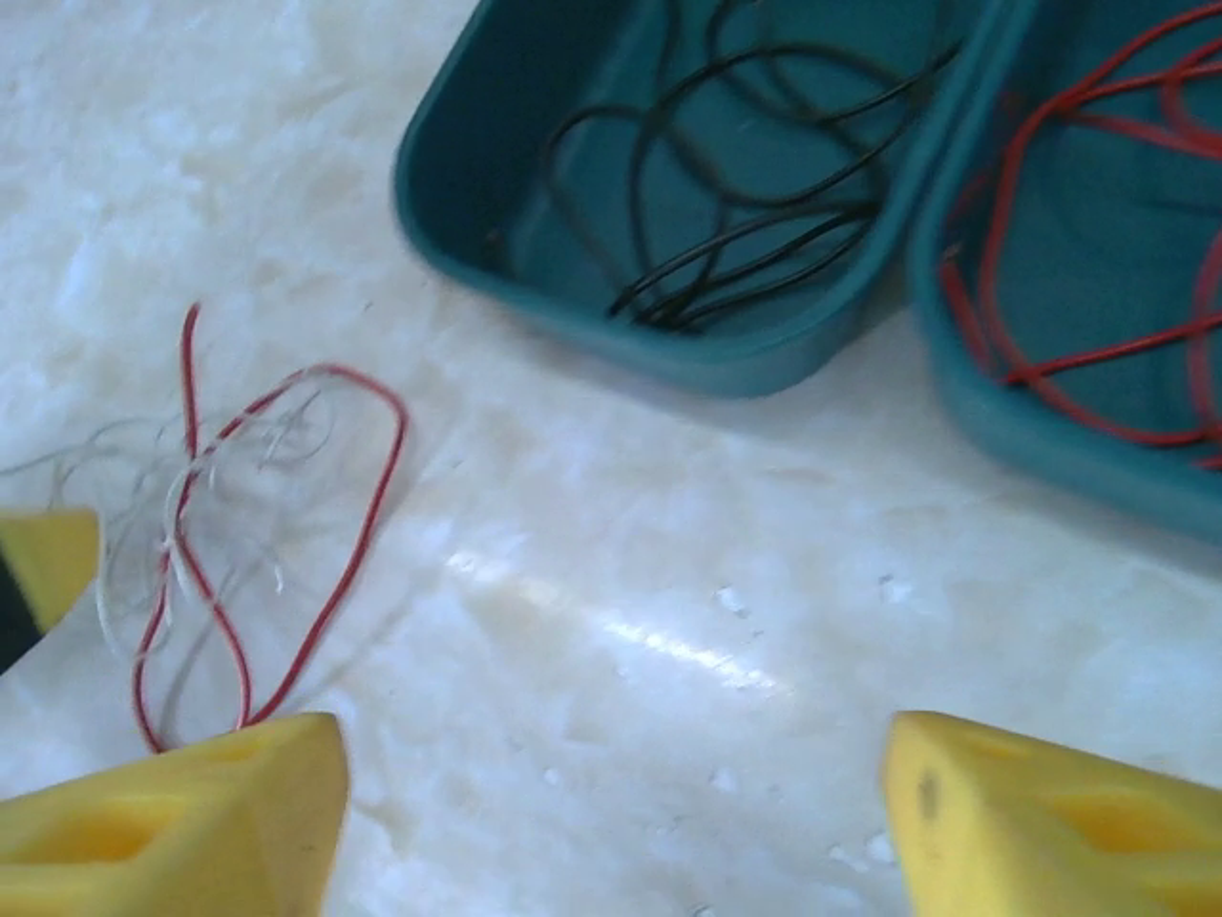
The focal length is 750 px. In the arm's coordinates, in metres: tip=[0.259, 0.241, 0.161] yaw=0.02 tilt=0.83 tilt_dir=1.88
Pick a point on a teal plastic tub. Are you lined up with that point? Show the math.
Teal plastic tub: at (527, 62)
Going straight down, the gripper lands at: (759, 737)
Gap right in the picture: about -0.063 m
Gap up in the picture: about 0.237 m
Picture right, in the arm's axes = (cos(yaw), sin(yaw)) = (cos(0.02), sin(0.02)) = (1.000, 0.020)
Picture up, in the arm's axes = (-sin(yaw), cos(yaw)) = (-0.020, 1.000)
Move = gap right * picture right + gap up * picture up = -0.063 * (1.000, 0.020) + 0.237 * (-0.020, 1.000) = (-0.068, 0.236) m
Goal = tip + move = (0.259, 0.241) + (-0.068, 0.236) = (0.191, 0.477) m
Distance to move = sqrt((-0.068)^2 + 0.236^2) = 0.246 m
Lined up (within 0.02 m)? 0.246 >= 0.02, so no
